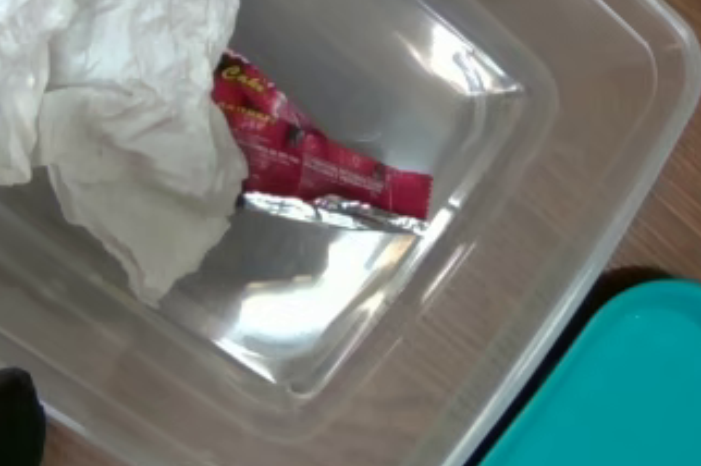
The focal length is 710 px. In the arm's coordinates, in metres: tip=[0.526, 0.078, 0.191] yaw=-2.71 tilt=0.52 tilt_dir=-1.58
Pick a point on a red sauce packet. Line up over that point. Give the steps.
Red sauce packet: pixel (305, 168)
Going straight down, the gripper lands at: (265, 248)
Offset right in the image ~ 0.012 m
Offset up in the image ~ 0.032 m
Image right, in the arm's axes = (cos(yaw), sin(yaw)) = (cos(-2.71), sin(-2.71)) = (-0.908, -0.418)
Image up, in the arm's axes = (-sin(yaw), cos(yaw)) = (0.418, -0.908)
Move = offset right * image right + offset up * image up = 0.012 * (-0.908, -0.418) + 0.032 * (0.418, -0.908) = (0.002, -0.034) m
Target = tip + move = (0.526, 0.078) + (0.002, -0.034) = (0.528, 0.044) m
Distance to move = sqrt(0.002**2 + (-0.034)**2) = 0.034 m
Lined up before moving (within 0.02 m)? 0.034 >= 0.02, so no
